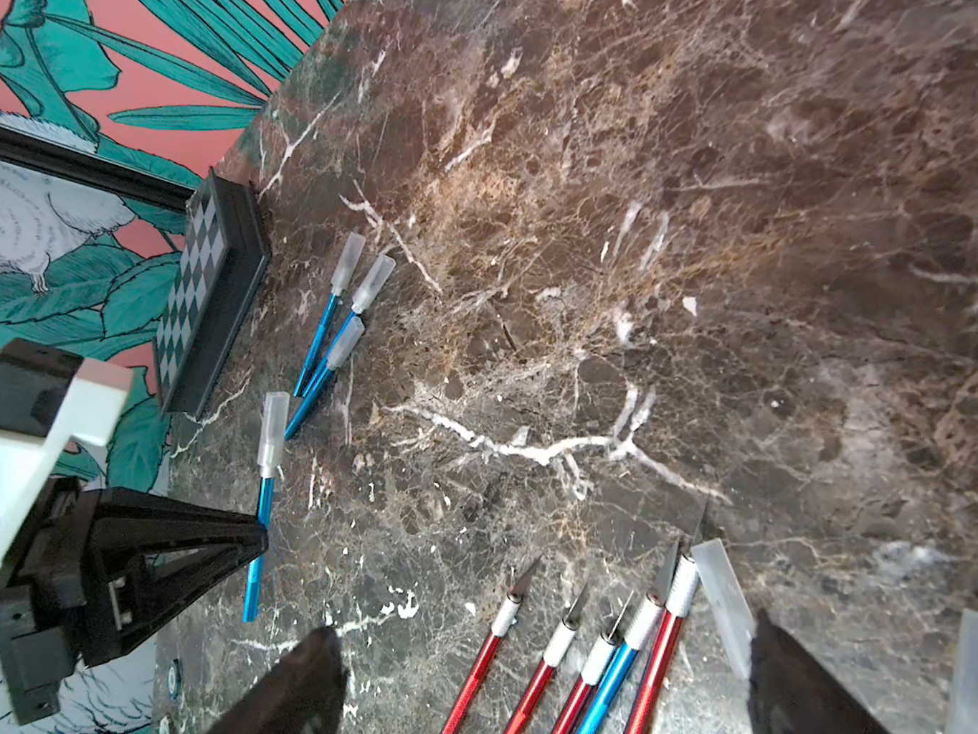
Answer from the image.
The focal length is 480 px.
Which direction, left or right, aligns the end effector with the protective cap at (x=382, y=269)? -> left
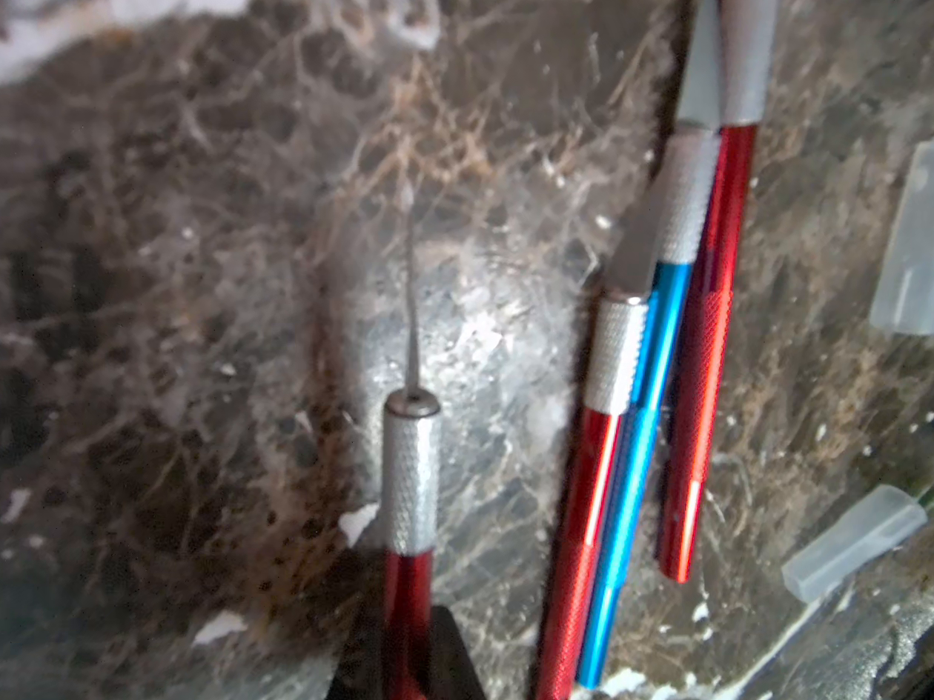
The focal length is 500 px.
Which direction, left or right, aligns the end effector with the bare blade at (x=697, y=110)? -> right
